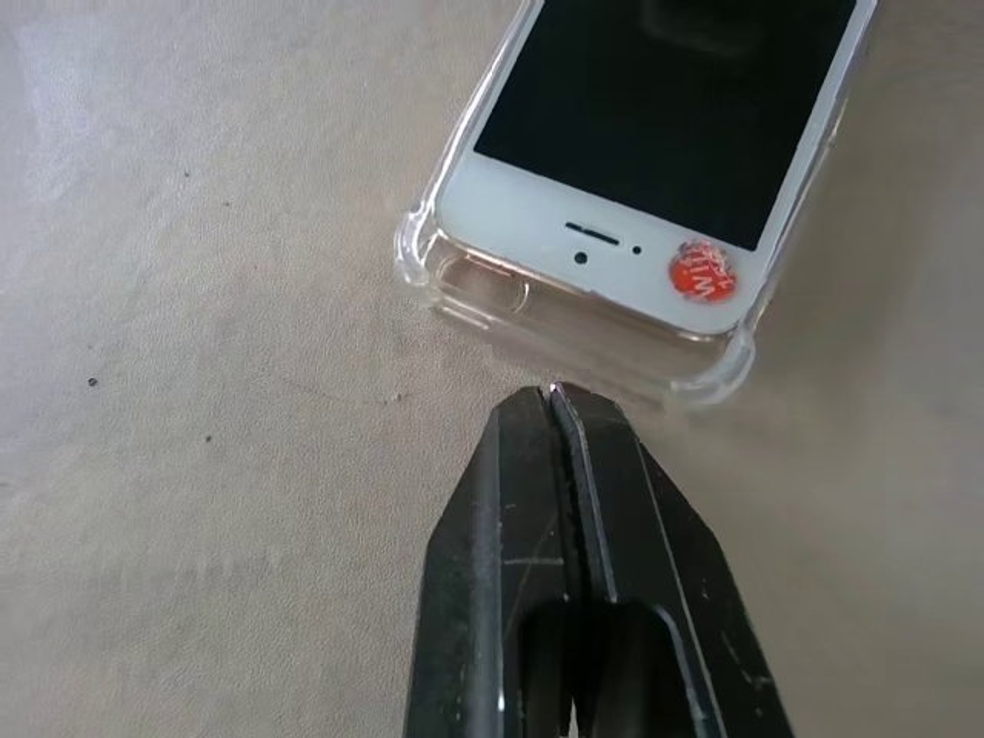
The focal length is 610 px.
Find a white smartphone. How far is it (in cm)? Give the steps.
Pixel: (640, 149)
Edges: (501, 61), (808, 177)
Apparent size = sqrt((808 - 501)^2 + (177 - 61)^2) = 328 px
True size ≈ 5.7 cm
Distance from the camera = focal length * true size / apparent size = 610 * 5.7 / 328 = 10.6 cm
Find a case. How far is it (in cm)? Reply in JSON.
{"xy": [620, 352], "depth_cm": 10.6}
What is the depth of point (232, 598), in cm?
10.1
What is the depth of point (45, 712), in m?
0.099
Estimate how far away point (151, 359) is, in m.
0.115
